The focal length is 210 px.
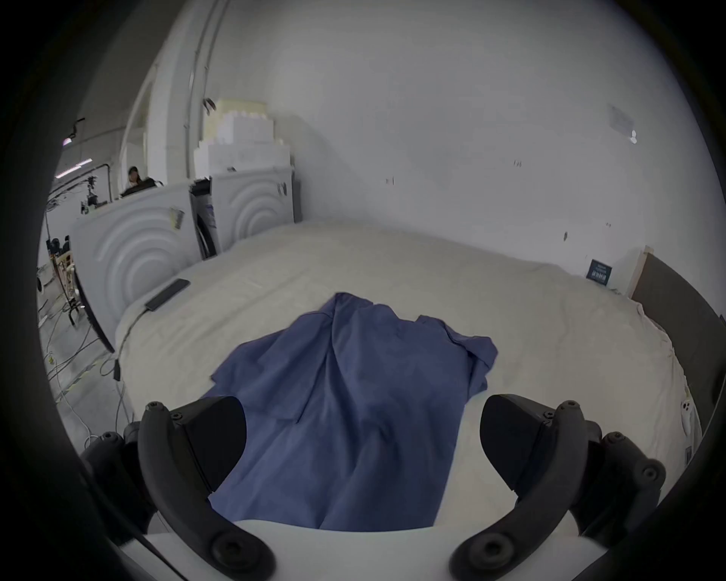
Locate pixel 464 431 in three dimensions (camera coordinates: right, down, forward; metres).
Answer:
(0.135, 0.186, 0.225)

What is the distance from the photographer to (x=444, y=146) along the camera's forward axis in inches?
33.44

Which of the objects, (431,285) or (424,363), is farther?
(431,285)

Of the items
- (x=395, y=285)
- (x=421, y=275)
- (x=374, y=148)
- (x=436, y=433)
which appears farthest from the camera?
(x=374, y=148)

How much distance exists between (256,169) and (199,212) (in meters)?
0.364

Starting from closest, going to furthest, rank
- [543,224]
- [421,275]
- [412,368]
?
[412,368], [421,275], [543,224]

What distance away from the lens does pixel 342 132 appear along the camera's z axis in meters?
1.021

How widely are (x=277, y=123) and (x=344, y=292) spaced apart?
1.477m

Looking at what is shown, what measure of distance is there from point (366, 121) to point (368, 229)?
0.635m

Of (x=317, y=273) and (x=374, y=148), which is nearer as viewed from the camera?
(x=317, y=273)

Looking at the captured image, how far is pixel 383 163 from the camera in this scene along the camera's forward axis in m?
1.018

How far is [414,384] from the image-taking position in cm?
27.5

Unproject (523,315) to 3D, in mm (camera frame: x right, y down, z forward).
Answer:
(404, 61, 445)

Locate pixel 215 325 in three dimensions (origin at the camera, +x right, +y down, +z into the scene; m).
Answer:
(-0.314, 0.072, 0.383)

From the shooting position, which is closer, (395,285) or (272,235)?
(395,285)

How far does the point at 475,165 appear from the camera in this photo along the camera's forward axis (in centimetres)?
82.9

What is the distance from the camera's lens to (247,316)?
416 millimetres

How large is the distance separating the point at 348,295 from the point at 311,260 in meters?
0.260

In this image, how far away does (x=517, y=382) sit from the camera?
0.282 m

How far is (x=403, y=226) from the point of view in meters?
1.136

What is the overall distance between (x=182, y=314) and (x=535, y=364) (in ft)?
2.569

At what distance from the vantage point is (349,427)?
23.7 cm

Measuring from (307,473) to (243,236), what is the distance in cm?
105.9
